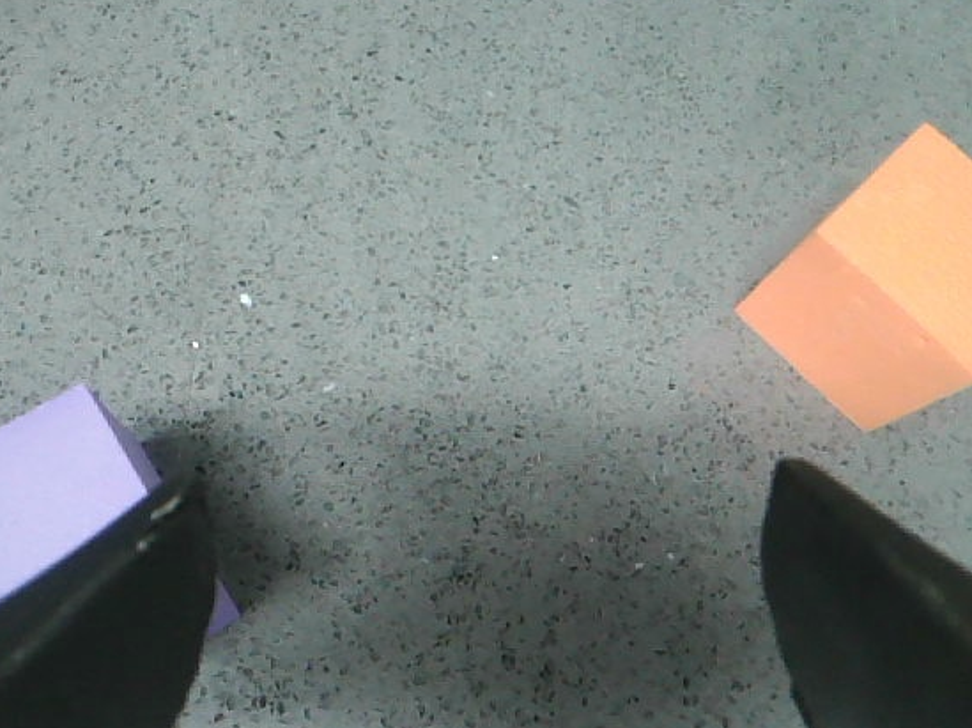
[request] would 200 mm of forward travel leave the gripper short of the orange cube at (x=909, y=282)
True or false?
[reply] false
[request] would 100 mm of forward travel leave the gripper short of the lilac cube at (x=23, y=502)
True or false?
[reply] false
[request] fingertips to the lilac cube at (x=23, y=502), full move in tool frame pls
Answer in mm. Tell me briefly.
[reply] It's 105 mm left, 40 mm down and 66 mm forward.
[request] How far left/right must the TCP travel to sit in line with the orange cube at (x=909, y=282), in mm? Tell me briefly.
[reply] My estimate is 115 mm right.
